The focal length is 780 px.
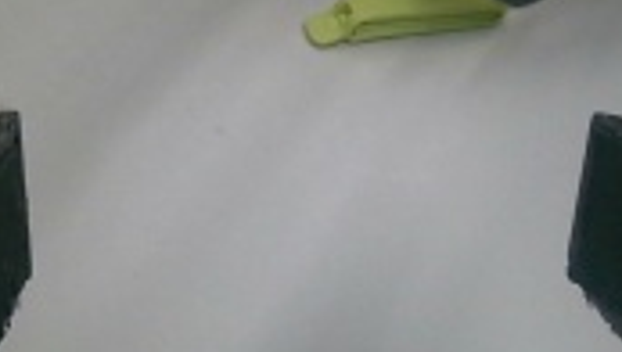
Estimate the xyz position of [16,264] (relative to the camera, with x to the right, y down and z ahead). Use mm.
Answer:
(-36, 11, 93)

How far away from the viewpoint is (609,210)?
0.097 m

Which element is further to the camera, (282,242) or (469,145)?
(469,145)

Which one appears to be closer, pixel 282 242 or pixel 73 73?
pixel 282 242

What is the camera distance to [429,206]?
219mm

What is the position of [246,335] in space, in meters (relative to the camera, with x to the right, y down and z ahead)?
(-0.016, 0.038, 0.191)

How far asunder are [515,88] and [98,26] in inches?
5.25

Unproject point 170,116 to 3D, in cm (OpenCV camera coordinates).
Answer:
(-4.2, -1.8, 22.7)

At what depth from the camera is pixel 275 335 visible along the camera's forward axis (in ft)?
0.630

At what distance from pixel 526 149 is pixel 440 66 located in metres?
0.038

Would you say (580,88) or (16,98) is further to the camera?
(580,88)

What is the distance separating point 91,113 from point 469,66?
0.389 ft

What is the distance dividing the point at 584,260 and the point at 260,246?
11.4cm

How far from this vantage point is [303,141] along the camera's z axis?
0.744 feet

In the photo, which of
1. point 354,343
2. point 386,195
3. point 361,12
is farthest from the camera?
point 361,12

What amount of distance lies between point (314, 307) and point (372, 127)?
6.1 centimetres

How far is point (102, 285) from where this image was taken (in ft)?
0.635

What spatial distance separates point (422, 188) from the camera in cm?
22.2

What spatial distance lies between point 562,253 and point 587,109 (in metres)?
0.054

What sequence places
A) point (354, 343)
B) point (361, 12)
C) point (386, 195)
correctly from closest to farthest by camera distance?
1. point (354, 343)
2. point (386, 195)
3. point (361, 12)

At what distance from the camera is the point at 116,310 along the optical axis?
7.50 inches

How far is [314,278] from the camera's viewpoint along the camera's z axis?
202mm

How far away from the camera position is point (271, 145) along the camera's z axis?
224 millimetres
